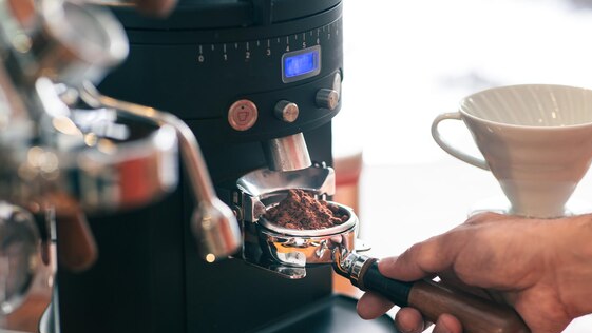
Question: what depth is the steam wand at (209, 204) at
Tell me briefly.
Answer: 977 millimetres from the camera.

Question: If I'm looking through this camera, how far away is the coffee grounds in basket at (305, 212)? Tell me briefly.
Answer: The depth is 1207 millimetres.

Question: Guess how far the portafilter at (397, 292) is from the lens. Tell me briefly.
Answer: Around 1187 millimetres.

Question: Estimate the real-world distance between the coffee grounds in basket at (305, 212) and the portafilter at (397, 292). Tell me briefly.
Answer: Around 89 millimetres.

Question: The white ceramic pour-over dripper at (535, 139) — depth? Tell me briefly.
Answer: Maybe 1225 millimetres.

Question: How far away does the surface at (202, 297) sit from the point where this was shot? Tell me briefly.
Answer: Its depth is about 1222 millimetres.

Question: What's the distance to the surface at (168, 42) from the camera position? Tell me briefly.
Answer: The camera is 1137 millimetres from the surface at (168, 42).

